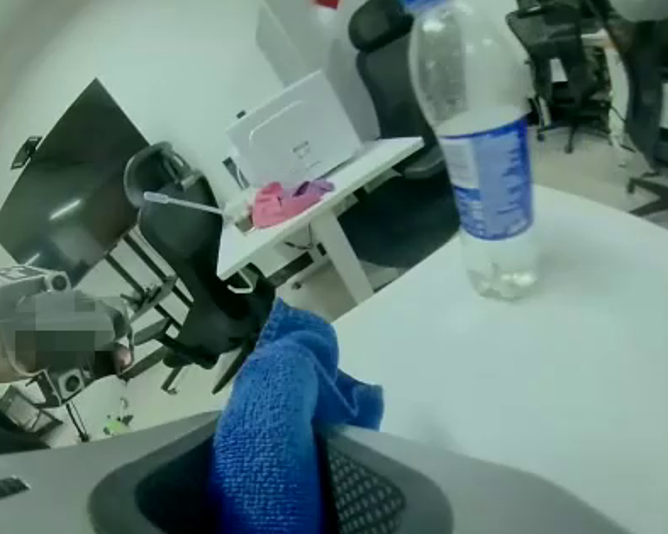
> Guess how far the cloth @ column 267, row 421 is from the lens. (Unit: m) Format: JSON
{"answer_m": 0.068}
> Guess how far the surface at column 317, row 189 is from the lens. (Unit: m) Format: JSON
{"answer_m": 0.606}
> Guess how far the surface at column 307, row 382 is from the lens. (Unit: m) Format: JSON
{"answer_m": 0.090}
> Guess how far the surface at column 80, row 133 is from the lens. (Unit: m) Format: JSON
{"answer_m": 0.784}
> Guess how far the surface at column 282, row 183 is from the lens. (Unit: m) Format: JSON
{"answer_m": 0.679}
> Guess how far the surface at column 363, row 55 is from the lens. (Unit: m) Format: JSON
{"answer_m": 0.902}
